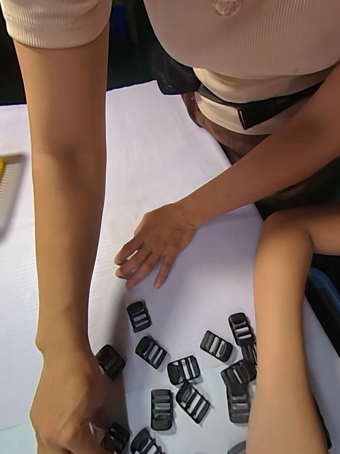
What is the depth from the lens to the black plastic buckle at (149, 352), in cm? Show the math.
Edges: (139, 342), (163, 361)
Physical size parallel to the image plane ~ 4.1 cm
Size in pixels = sqrt((163 - 139)**2 + (361 - 342)**2) = 31 px
Focal length ~ 230 px
Depth = focal length * physical size / size in pixels = 230 * 4.1 / 31 = 30.4 cm
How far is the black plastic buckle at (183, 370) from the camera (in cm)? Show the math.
Edges: (168, 375), (198, 365)
Physical size parallel to the image plane ~ 4.1 cm
Size in pixels = sqrt((198 - 168)**2 + (375 - 365)**2) = 32 px
Depth = focal length * physical size / size in pixels = 230 * 4.1 / 32 = 29.5 cm
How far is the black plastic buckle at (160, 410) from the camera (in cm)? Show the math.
Edges: (162, 389), (161, 431)
Physical size parallel to the image plane ~ 5.1 cm
Size in pixels = sqrt((162 - 161)**2 + (431 - 389)**2) = 42 px
Depth = focal length * physical size / size in pixels = 230 * 5.1 / 42 = 27.9 cm
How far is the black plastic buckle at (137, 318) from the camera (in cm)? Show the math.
Edges: (134, 302), (144, 330)
Physical size parallel to the image plane ~ 4.2 cm
Size in pixels = sqrt((144 - 134)**2 + (330 - 302)**2) = 30 px
Depth = focal length * physical size / size in pixels = 230 * 4.2 / 30 = 32.2 cm
